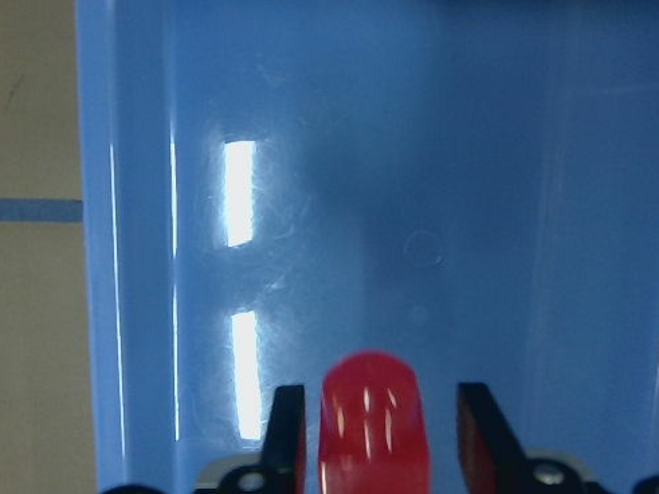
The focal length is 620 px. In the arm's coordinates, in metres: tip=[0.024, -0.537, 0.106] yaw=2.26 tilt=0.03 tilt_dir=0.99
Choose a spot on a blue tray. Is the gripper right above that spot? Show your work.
Blue tray: at (428, 121)
Where the gripper would land: (375, 387)
Offset right in the picture ~ 0.028 m
Offset up in the picture ~ 0.075 m
Picture right, in the arm's axes = (cos(yaw), sin(yaw)) = (cos(2.26), sin(2.26)) = (-0.636, 0.772)
Picture up, in the arm's axes = (-sin(yaw), cos(yaw)) = (-0.772, -0.636)
Move = offset right * picture right + offset up * picture up = 0.028 * (-0.636, 0.772) + 0.075 * (-0.772, -0.636) = (-0.076, -0.026) m
New position = tip + move = (0.024, -0.537) + (-0.076, -0.026) = (-0.052, -0.563) m
Length of the move = sqrt((-0.076)**2 + (-0.026)**2) = 0.080 m
Lined up (within 0.02 m)? 0.080 >= 0.02, so no
